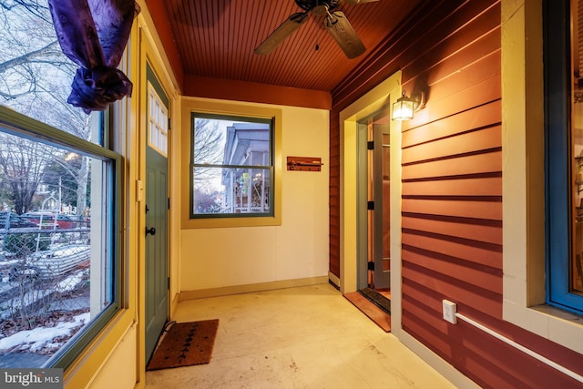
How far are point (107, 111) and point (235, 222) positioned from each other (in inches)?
73.3

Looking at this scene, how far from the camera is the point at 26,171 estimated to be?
73cm

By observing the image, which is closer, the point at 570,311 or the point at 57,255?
the point at 57,255

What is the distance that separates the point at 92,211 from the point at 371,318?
236 centimetres

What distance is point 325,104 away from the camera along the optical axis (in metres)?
3.20

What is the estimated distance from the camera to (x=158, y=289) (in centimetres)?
190

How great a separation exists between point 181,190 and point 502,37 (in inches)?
114

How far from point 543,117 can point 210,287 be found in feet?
10.3

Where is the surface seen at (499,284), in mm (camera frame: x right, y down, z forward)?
(1117, 484, 1241)

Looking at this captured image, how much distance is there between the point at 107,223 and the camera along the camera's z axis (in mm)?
1169

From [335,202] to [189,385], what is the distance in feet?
7.55

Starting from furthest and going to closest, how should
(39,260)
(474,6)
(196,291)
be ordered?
(196,291) → (474,6) → (39,260)

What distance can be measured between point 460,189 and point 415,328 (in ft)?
3.67

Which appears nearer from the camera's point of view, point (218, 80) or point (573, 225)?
point (573, 225)

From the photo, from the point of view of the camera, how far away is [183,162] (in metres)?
2.70

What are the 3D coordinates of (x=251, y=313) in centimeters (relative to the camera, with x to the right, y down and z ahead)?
(-41, 122, 237)

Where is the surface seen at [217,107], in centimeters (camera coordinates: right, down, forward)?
(-90, -106, 280)

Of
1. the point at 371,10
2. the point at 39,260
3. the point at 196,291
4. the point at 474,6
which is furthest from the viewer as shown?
the point at 196,291

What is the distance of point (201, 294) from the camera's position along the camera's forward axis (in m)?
2.74

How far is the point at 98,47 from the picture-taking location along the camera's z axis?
776mm

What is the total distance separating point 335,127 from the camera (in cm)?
308

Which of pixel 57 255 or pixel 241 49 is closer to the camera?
pixel 57 255

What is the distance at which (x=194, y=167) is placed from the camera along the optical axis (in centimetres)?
279
